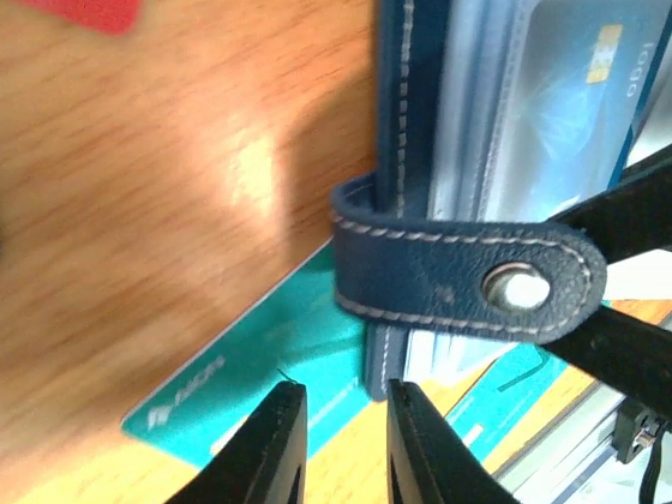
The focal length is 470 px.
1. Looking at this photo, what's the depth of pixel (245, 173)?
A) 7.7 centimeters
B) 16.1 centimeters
A
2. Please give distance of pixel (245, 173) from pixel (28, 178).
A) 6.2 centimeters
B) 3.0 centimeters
B
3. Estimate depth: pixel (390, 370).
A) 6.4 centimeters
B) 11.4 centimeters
B
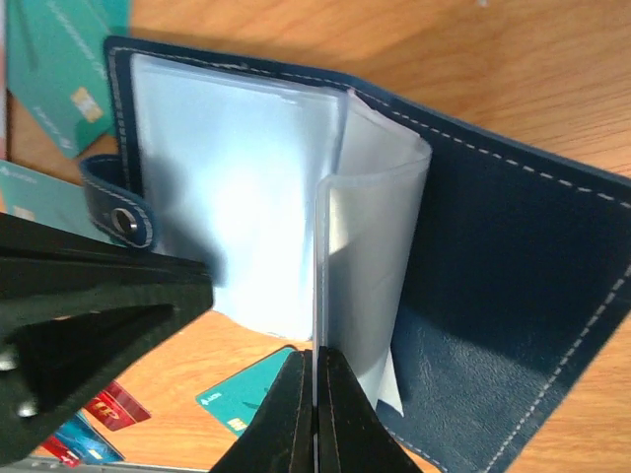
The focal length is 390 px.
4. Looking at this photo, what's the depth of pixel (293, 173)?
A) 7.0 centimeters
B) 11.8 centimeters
B
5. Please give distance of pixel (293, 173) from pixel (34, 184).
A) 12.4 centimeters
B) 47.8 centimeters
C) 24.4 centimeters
A
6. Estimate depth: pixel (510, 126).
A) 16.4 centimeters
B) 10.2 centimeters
B
